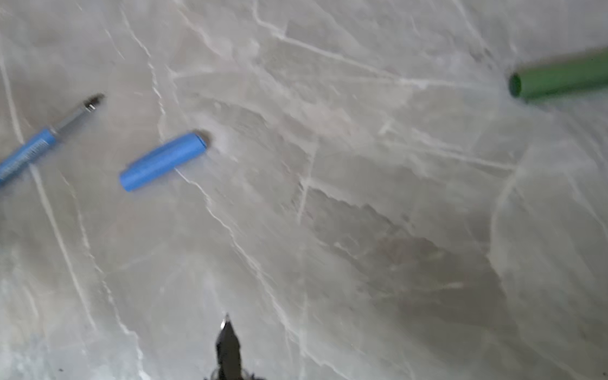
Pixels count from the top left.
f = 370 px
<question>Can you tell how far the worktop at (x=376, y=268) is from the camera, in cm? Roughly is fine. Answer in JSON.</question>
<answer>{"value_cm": 21}</answer>
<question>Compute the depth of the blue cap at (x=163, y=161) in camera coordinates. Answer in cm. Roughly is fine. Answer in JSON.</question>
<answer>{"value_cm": 21}</answer>
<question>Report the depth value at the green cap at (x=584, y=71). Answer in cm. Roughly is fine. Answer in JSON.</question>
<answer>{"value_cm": 22}</answer>
